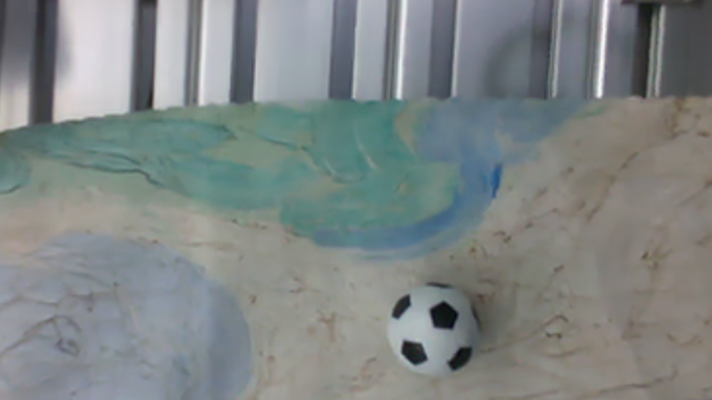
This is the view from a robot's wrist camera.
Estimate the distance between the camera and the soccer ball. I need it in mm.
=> 317 mm
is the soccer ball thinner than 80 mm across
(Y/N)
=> Y
